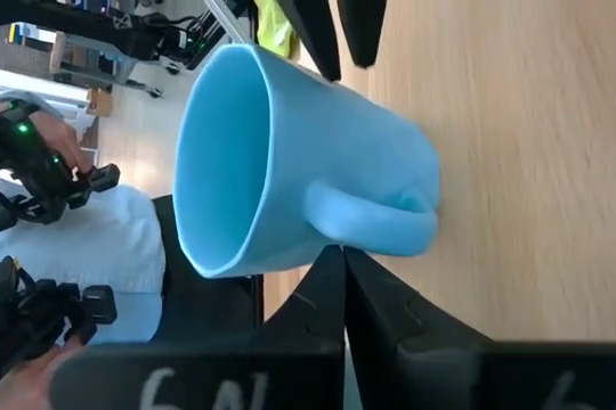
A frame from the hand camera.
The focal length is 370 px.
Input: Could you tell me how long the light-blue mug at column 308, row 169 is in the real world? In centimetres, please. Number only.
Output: 11.0
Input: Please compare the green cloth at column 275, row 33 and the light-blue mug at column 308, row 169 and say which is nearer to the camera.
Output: light-blue mug
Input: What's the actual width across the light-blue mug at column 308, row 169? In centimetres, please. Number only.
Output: 6.2
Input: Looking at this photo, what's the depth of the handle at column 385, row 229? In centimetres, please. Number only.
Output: 10.2
